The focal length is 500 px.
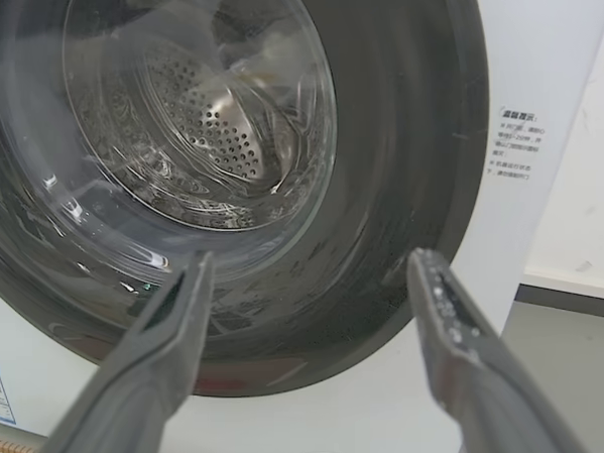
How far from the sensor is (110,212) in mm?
484

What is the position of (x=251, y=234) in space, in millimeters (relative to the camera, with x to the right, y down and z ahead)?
(-47, 7, 451)

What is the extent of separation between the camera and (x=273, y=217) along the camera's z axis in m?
0.441

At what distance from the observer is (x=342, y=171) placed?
356mm

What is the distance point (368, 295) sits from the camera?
0.368 m

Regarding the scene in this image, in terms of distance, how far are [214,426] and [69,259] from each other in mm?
247

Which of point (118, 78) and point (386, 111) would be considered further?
point (118, 78)

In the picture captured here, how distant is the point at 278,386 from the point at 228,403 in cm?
13.3

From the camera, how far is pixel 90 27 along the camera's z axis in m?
0.426

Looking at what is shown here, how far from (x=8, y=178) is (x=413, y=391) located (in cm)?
42.4

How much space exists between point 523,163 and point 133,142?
0.342 meters

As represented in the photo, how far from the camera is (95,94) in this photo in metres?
0.457

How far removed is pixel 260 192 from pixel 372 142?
0.160 meters

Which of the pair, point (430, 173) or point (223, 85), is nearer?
point (430, 173)

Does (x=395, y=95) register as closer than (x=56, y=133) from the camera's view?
Yes

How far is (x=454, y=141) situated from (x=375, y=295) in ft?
0.412

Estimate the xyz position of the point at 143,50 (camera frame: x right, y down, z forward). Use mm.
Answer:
(-138, -152, 434)

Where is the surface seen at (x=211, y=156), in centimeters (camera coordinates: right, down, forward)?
(-8.6, -6.5, 46.8)

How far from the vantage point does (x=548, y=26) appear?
1.032 feet

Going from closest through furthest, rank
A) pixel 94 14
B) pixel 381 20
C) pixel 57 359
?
pixel 381 20 → pixel 94 14 → pixel 57 359

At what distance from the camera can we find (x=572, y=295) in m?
1.019

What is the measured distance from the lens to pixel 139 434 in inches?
3.07

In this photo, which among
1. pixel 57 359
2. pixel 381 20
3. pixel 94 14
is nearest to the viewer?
pixel 381 20
